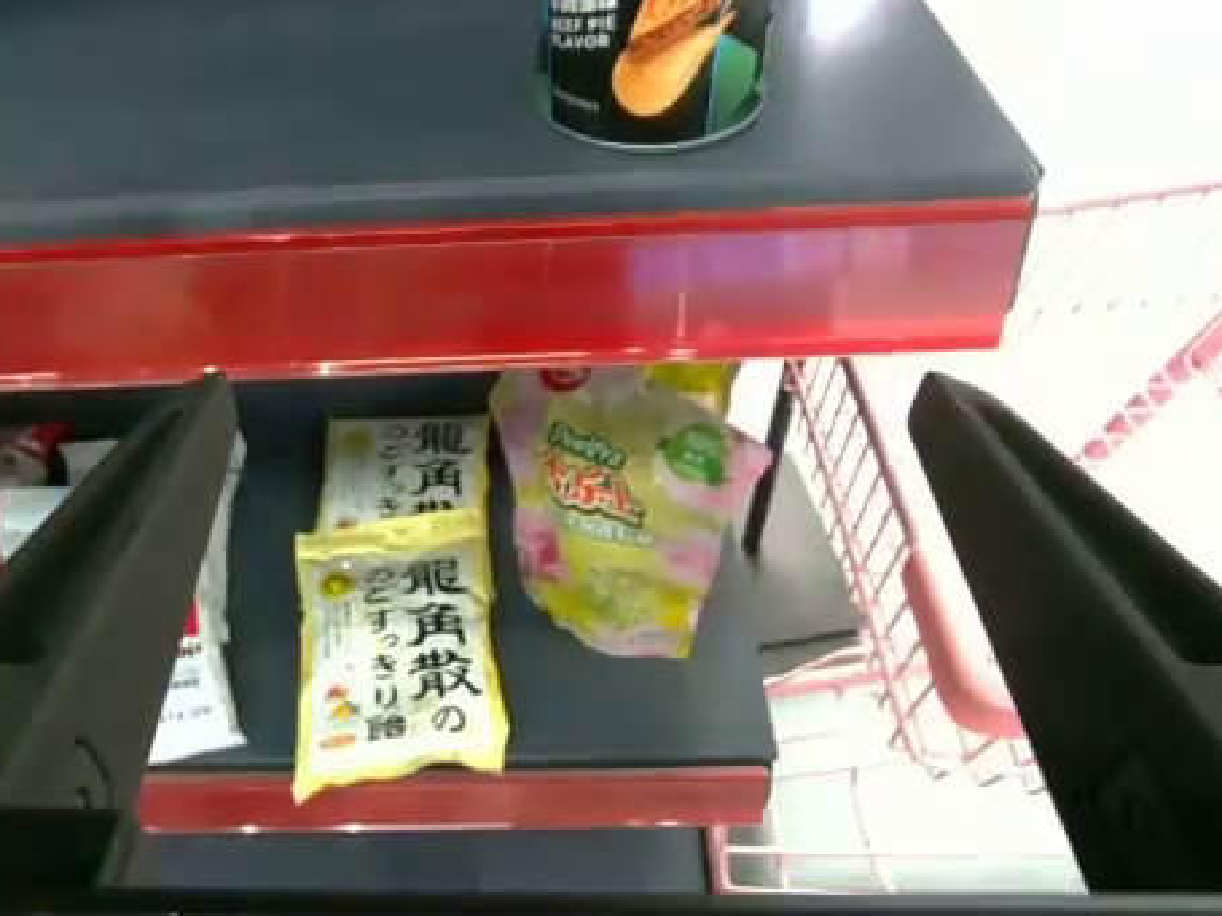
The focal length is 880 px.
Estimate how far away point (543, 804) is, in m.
0.577
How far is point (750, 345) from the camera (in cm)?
25.0
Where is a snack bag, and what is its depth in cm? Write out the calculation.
Location: (401, 710)
Edges: (301, 664), (490, 643)
Size in pixels = √((490 - 301)² + (664 - 643)²) = 190 px
Actual size ≈ 12.8 cm
Depth = focal length × actual size / size in pixels = 880 × 12.8 / 190 = 59.3 cm
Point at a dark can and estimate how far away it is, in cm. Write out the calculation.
Location: (656, 20)
Edges: (543, 49), (764, 49)
Size in pixels = 764 - 543 = 221 px
Actual size ≈ 5.8 cm
Depth = focal length × actual size / size in pixels = 880 × 5.8 / 221 = 23.1 cm
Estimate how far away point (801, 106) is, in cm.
25.6
